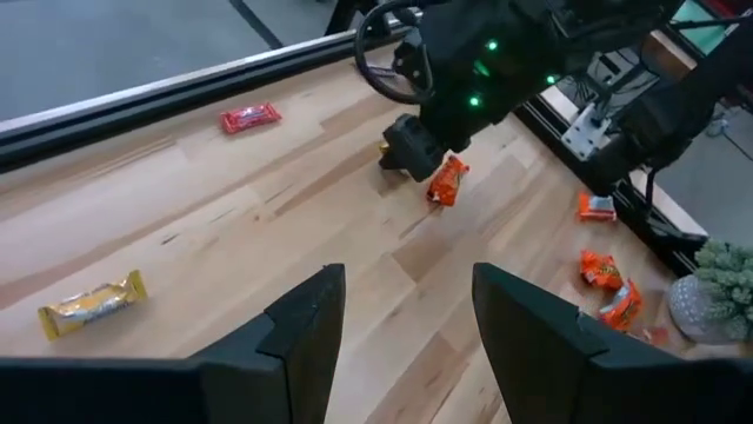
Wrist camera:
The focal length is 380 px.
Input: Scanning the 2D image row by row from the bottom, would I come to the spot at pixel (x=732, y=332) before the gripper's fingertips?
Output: Yes.
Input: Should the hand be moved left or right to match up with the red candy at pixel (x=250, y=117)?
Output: Left.
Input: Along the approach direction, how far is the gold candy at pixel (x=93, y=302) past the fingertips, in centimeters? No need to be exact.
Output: ~12 cm.
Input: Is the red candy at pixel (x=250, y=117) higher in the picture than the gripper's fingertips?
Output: Yes.
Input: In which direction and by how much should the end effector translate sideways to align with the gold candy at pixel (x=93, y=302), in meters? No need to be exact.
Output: 0.20 m left.
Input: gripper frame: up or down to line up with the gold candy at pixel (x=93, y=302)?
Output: Down.
